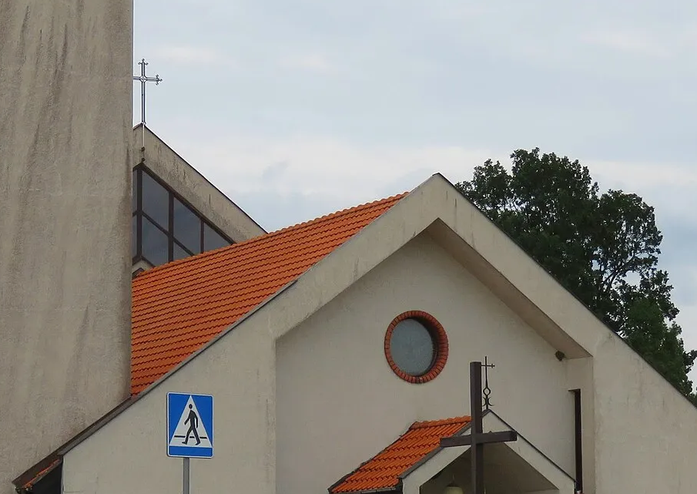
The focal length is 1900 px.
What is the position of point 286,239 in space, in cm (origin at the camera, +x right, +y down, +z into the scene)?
(-107, -13, 3287)

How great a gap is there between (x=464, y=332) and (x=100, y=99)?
7.32 metres

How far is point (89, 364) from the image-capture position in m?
28.2

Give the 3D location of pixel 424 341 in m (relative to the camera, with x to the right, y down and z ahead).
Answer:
(1.25, 1.56, 31.28)

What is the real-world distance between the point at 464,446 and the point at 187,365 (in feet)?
14.1

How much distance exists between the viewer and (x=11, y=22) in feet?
92.0

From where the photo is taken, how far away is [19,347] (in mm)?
27562

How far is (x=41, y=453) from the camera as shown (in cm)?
2754

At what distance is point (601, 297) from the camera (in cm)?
6606

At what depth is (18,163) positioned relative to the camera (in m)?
27.9

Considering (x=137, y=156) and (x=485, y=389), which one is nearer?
(x=485, y=389)

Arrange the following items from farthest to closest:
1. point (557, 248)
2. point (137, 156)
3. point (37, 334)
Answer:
point (557, 248)
point (137, 156)
point (37, 334)

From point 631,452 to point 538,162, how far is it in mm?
36368

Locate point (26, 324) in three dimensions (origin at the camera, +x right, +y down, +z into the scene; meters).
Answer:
(-4.69, 1.12, 27.67)

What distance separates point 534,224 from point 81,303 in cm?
3980

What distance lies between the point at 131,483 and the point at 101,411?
152 centimetres

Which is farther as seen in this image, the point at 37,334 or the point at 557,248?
the point at 557,248

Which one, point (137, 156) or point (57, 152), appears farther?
point (137, 156)

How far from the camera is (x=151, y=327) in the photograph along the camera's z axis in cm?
3305

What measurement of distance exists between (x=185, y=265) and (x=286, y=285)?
7.64 m

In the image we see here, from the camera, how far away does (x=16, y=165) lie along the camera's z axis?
91.6 feet

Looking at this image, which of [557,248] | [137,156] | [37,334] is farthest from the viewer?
[557,248]

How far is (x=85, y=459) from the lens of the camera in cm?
2684
